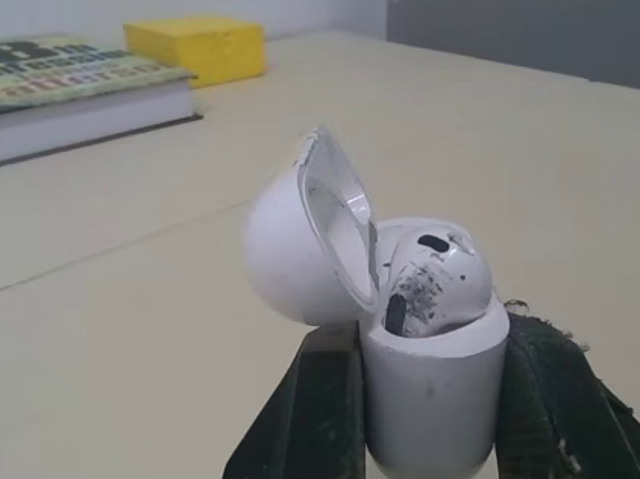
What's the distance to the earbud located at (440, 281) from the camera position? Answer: 77 mm
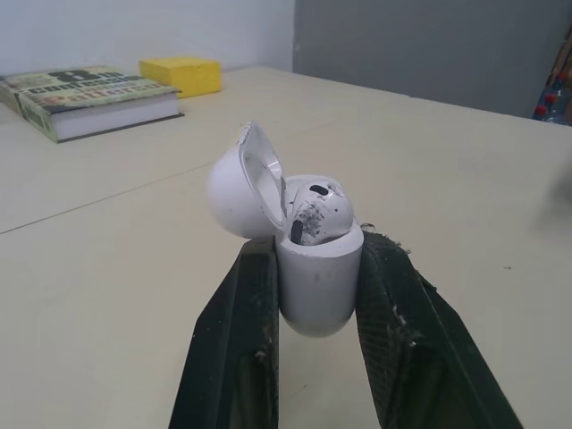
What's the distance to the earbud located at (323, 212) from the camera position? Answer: 75 mm
